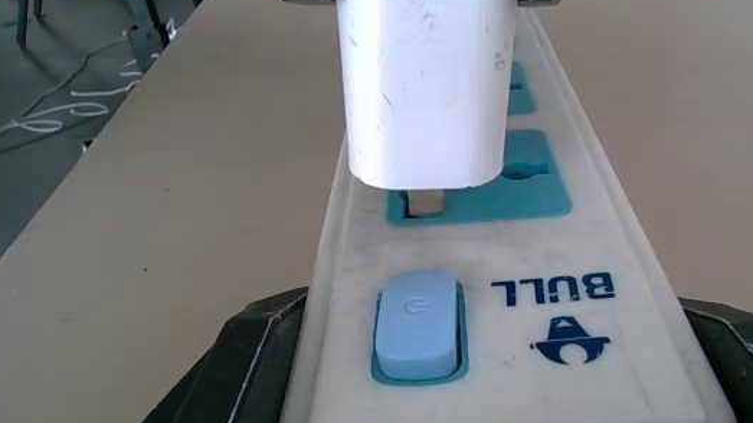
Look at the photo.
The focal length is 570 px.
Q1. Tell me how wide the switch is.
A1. 11 mm

